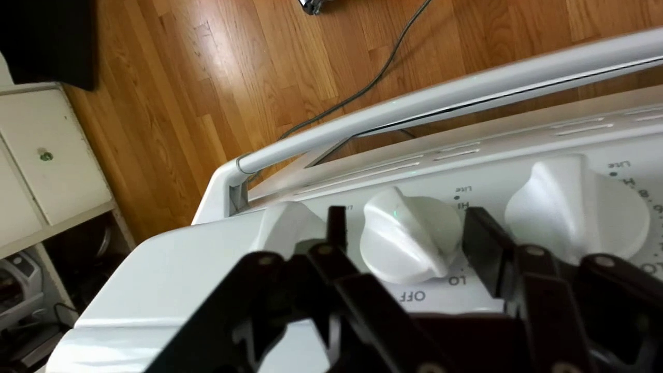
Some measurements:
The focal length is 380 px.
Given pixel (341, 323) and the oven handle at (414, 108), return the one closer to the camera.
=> pixel (341, 323)
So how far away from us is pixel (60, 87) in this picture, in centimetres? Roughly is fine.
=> about 151 centimetres
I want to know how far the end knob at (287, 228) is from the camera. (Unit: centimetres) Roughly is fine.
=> about 21 centimetres
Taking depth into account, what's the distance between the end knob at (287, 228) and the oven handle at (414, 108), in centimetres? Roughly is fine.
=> about 12 centimetres
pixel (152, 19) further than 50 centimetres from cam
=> yes
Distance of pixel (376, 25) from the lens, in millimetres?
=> about 1017 millimetres
